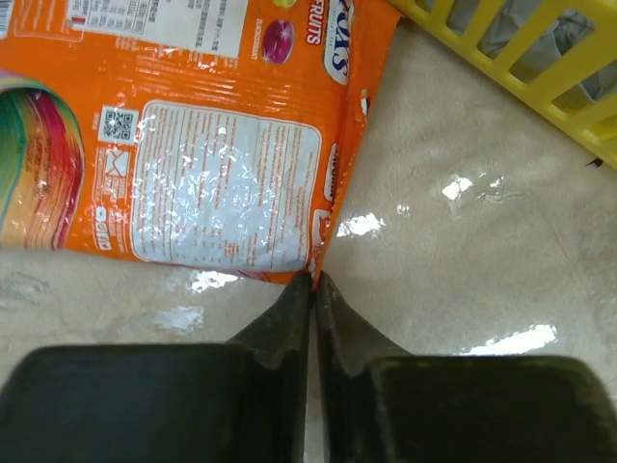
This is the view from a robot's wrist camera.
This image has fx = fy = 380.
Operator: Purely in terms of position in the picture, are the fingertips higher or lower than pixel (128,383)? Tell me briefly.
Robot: In the picture, the fingertips appear higher than pixel (128,383).
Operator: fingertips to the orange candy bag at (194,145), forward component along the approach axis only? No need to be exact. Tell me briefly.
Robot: Still 24 millimeters.
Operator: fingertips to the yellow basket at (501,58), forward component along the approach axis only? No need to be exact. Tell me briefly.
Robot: Still 48 millimeters.
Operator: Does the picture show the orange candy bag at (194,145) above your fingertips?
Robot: Yes.
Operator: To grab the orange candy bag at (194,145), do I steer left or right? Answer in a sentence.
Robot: That's left.
